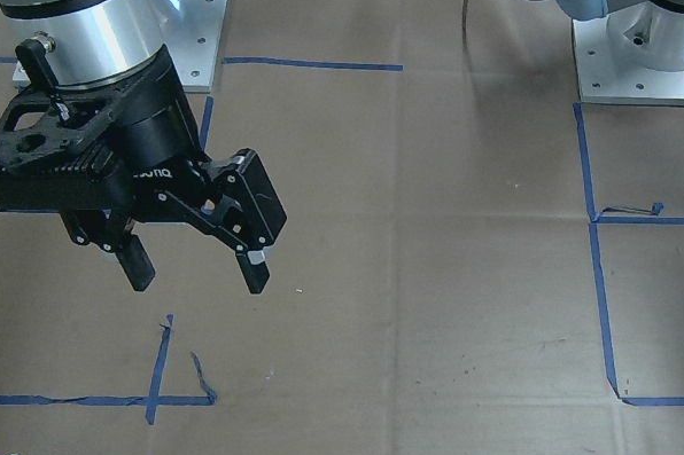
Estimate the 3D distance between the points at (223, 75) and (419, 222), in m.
0.359
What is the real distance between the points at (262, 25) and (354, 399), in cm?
57.6
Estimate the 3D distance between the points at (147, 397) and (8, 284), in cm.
22.3
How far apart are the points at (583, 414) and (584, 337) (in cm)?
9.2
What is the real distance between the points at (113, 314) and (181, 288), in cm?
7.8
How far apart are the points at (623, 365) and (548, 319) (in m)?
0.098
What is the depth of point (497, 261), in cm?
94.5
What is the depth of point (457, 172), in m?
1.008
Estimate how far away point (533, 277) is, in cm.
94.1
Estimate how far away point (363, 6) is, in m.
1.149
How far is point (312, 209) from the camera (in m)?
0.971
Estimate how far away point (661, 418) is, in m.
0.857
